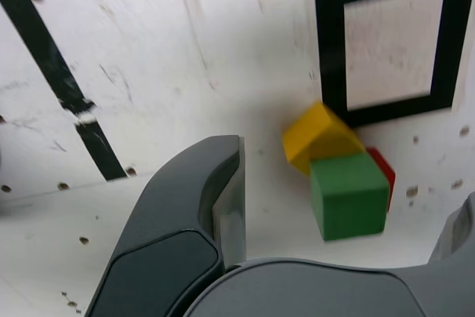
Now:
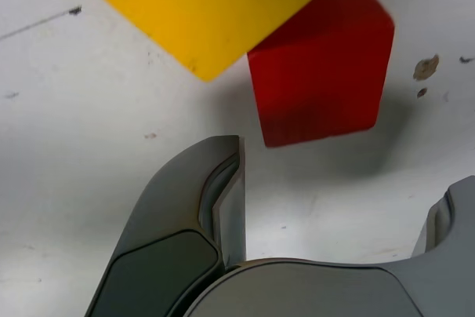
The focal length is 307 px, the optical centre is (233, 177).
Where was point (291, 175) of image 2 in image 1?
[339, 248]
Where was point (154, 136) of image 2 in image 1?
[272, 212]
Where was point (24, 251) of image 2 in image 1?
hidden
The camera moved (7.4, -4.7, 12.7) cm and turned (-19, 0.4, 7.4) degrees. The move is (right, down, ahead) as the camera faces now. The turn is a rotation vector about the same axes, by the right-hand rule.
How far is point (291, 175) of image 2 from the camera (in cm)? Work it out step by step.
Match in image 1: (339, 248)
Lens distortion: small
Corrected for the turn = (339, 248) rotated by (19, -0.4, -7.4) degrees = (337, 131)
Parallax in x = 337 - 291 = 46 px
Pixels from centre = 337 - 233 = 104 px
Depth = (focal length * move right - pixels from centre * move ahead) / parallax = (307 * 7.4 - 104 * 12.7) / 46 = (2271.8 - 1320.8) / 46 = 951 / 46 = 20.7 cm
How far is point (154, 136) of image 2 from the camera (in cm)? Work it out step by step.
Match in image 1: (272, 212)
Lens distortion: small
Corrected for the turn = (272, 212) rotated by (19, -0.4, -7.4) degrees = (268, 104)
Parallax in x = 268 - 154 = 114 px
Pixels from centre = 268 - 233 = 35 px
Depth = (focal length * move right - pixels from centre * move ahead) / parallax = (307 * 7.4 - 35 * 12.7) / 114 = (2271.8 - 444.5) / 114 = 1827.3 / 114 = 16.0 cm
